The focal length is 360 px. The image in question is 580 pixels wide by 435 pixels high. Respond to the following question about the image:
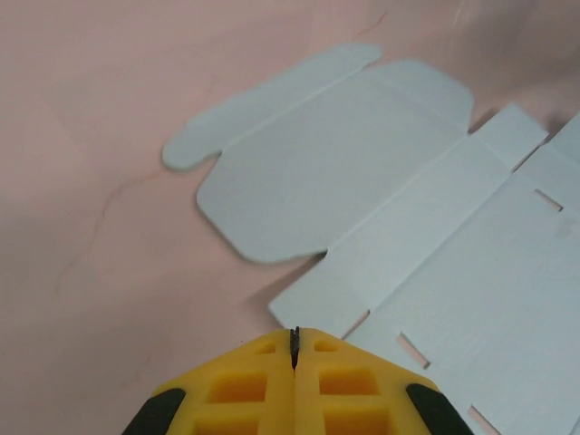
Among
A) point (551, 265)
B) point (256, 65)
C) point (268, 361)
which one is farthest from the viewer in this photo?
point (256, 65)

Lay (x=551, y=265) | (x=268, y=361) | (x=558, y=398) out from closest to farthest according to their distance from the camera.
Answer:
1. (x=268, y=361)
2. (x=558, y=398)
3. (x=551, y=265)

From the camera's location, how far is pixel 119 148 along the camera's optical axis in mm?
242

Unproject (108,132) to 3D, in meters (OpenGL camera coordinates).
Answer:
(-0.128, 0.059, -0.248)

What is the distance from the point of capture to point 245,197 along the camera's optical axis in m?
0.225

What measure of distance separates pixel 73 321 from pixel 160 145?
0.401 ft

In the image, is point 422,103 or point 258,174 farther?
point 422,103

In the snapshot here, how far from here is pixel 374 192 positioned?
23.1 centimetres

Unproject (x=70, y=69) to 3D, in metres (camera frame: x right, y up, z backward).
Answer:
(-0.175, 0.117, -0.280)

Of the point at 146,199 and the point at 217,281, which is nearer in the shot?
the point at 217,281

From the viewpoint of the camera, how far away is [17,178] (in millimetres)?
226

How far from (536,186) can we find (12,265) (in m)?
0.327

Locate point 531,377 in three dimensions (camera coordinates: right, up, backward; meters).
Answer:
(0.121, -0.081, -0.177)

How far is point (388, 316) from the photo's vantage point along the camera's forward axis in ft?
0.621

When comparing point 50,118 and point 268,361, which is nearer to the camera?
point 268,361

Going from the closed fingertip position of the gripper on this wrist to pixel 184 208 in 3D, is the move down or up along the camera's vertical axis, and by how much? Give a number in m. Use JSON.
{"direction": "up", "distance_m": 0.040}

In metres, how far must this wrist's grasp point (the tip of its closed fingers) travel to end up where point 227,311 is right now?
0.102

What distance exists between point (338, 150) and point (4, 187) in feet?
0.709

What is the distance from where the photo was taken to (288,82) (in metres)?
0.282

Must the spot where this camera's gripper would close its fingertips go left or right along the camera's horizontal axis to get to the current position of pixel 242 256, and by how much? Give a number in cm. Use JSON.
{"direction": "left", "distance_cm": 2.9}

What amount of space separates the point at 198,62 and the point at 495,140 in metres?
0.238

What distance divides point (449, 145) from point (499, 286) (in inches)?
4.16

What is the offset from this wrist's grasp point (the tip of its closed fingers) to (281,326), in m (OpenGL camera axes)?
(-0.006, -0.022, -0.092)

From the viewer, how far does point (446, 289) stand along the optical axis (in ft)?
0.651

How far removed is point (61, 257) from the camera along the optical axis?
0.654 ft

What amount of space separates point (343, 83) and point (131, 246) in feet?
0.652

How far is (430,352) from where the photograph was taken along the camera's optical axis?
0.181m
